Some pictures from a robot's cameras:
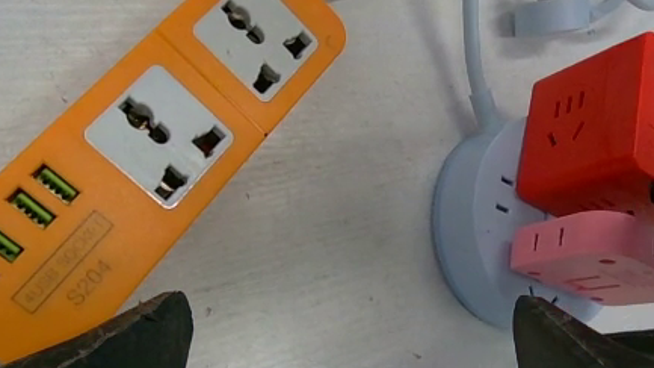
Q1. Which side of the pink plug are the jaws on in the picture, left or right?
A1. Left

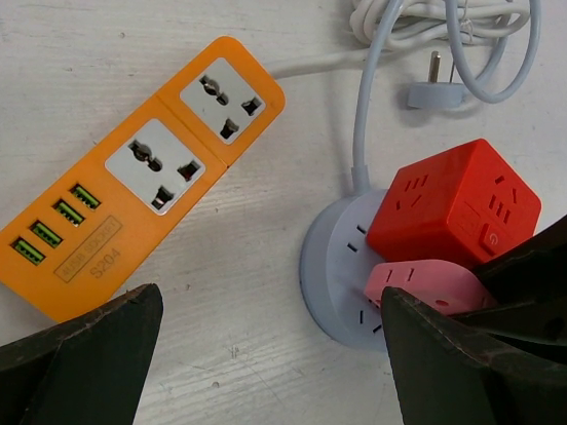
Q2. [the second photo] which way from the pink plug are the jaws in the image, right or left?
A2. Left

